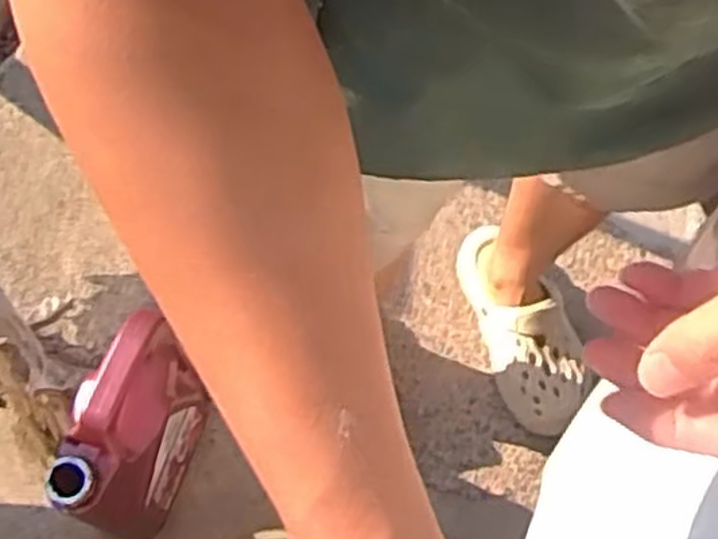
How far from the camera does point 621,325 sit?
0.347m

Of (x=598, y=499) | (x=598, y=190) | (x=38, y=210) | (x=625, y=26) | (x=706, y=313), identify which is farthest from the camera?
(x=38, y=210)

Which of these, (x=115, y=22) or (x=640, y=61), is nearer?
(x=115, y=22)

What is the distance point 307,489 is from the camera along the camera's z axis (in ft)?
0.947

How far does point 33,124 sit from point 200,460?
1.808ft

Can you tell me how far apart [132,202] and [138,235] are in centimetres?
1.1

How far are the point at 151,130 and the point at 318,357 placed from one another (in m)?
0.087

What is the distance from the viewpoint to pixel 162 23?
0.883ft

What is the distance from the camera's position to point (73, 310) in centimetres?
122.7

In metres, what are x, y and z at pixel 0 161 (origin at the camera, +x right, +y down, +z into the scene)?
(-0.507, -0.154, 1.289)

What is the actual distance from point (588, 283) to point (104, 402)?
676mm

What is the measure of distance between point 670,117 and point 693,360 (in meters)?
0.331

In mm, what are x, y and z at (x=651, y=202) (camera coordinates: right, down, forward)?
(282, -64, 898)

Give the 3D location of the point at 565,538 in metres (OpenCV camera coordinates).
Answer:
(0.176, 0.230, 0.793)

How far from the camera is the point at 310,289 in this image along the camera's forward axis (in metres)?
0.291

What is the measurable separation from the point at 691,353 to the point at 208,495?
888 millimetres

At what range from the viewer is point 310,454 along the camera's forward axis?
287mm

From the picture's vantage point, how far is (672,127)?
0.612 metres

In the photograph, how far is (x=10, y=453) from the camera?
1.174 metres

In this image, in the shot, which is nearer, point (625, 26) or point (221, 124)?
point (221, 124)

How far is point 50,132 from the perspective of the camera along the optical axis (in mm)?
1322

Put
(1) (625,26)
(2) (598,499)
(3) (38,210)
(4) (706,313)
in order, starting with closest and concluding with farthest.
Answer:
(4) (706,313) → (1) (625,26) → (2) (598,499) → (3) (38,210)

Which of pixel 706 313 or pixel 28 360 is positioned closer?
pixel 706 313
